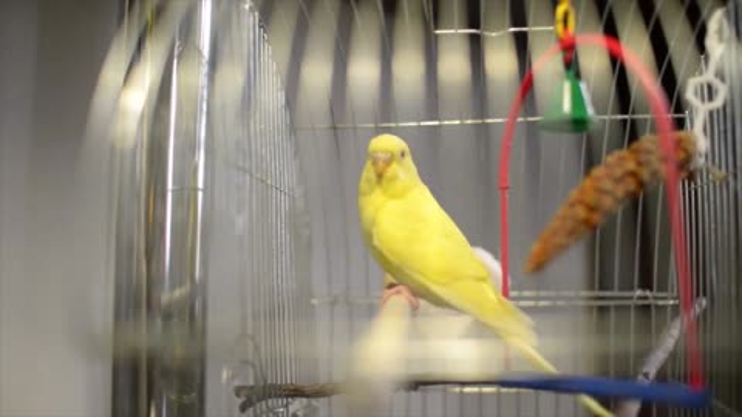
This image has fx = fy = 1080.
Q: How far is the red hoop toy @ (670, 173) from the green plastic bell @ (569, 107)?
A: about 0.060 m
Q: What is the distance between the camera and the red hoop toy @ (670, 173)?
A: about 0.543 m
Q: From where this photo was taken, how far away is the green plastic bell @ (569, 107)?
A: about 0.547 m
